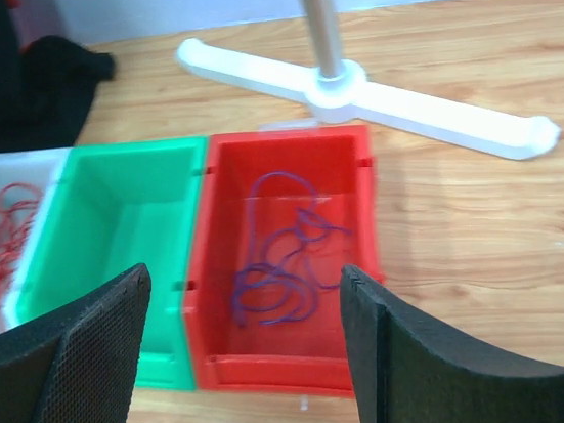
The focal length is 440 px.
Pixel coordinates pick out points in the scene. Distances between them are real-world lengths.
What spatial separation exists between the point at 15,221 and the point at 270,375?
29.6 centimetres

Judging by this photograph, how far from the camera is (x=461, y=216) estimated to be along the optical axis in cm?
35.8

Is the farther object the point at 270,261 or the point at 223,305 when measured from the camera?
the point at 270,261

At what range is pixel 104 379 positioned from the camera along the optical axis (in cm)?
10.3

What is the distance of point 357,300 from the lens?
122 mm

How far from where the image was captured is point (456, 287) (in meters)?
0.330

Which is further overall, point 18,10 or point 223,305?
point 18,10

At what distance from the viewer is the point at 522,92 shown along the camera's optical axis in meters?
0.409

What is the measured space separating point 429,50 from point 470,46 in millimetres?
39

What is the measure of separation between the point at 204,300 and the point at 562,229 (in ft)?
0.891

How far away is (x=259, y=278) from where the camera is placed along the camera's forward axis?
13.92 inches

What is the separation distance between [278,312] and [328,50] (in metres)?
0.216

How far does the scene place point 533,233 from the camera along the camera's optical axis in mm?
341

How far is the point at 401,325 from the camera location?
0.300 feet

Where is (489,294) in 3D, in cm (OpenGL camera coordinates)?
(15.0, -6.0, -32.3)

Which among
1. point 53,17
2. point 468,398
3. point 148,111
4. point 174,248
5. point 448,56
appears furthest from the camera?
point 53,17

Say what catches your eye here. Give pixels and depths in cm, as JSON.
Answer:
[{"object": "red bin", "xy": [222, 243], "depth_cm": 32.5}]

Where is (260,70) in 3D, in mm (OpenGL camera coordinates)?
(-22, 144, -451)
